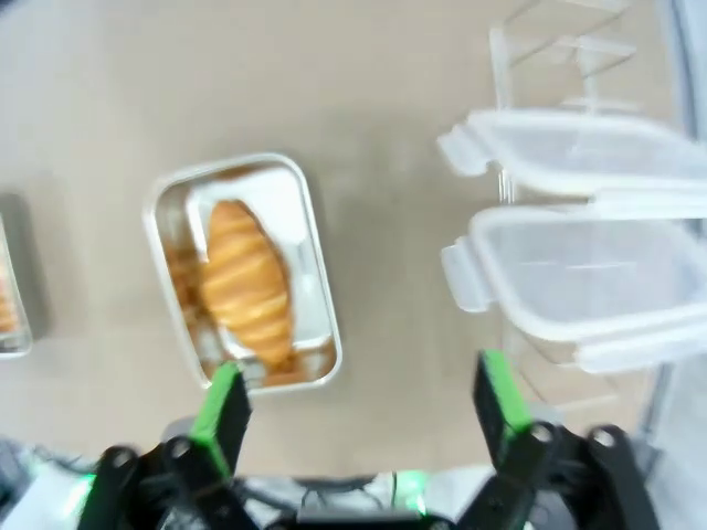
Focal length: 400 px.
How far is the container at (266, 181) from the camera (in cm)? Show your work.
True size ≈ 13.5 cm
Opposite edges: (164, 295), (322, 262)
Apparent size = √((322 − 164)² + (295 − 262)²) = 161 px
Distance = focal length × true size ÷ apparent size = 400 × 13.5 ÷ 161 = 33.5 cm
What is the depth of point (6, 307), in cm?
33.4
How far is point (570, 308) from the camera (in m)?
0.21
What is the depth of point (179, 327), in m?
0.31
